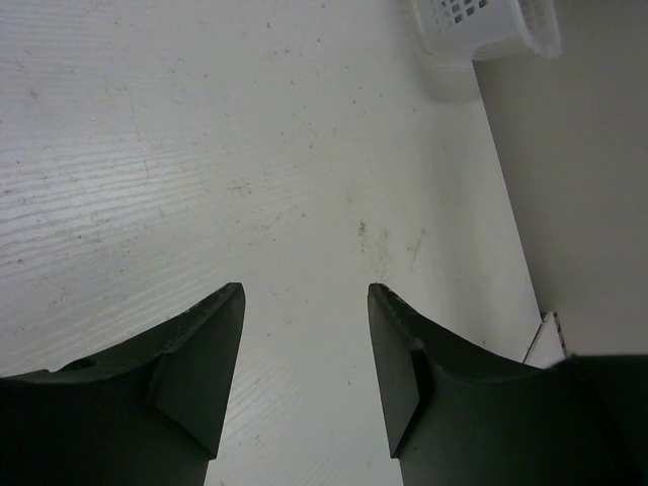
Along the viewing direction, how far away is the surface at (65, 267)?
That's 16.1cm.
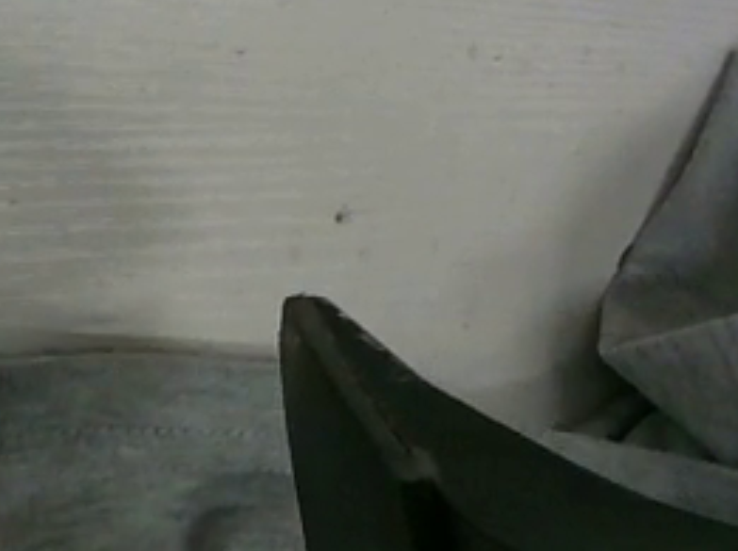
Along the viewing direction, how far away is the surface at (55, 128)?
That's 15.0cm.
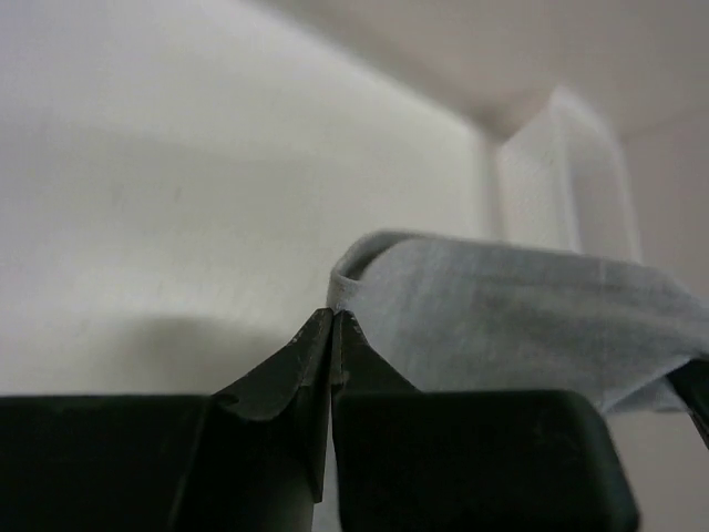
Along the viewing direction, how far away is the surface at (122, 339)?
That's 29.6cm.
